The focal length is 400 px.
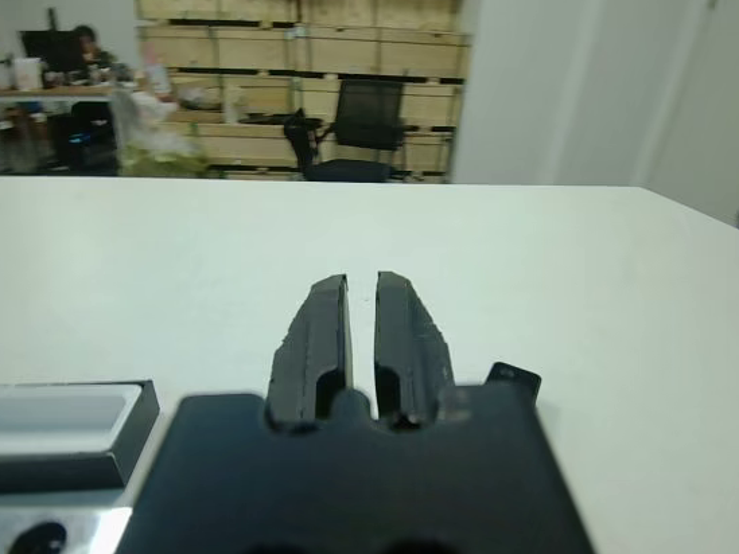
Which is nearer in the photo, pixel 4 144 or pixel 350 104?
pixel 350 104

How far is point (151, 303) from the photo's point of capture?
0.311 m

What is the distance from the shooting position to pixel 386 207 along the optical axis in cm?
56.4

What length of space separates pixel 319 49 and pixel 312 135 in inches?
26.78

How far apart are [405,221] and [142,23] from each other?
2.995 meters

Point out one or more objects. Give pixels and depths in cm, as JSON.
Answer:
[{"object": "chair", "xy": [365, 123], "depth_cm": 239.0}, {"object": "person", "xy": [84, 43], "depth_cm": 297.4}]

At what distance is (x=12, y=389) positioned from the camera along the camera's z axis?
189mm

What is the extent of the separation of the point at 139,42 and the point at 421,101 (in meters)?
1.870

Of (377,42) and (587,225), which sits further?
(377,42)

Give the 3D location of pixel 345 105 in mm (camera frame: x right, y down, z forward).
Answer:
(-143, -1003, 2403)

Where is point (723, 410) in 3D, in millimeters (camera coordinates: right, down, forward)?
(213, 80, 235)

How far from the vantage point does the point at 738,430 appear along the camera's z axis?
0.221 meters

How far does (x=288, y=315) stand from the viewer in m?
0.306

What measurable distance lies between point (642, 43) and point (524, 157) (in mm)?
820

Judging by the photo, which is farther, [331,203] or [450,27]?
[450,27]

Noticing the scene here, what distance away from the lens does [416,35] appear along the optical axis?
8.270 feet

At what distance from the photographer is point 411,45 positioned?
2538mm

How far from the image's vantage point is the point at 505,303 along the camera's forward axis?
338mm
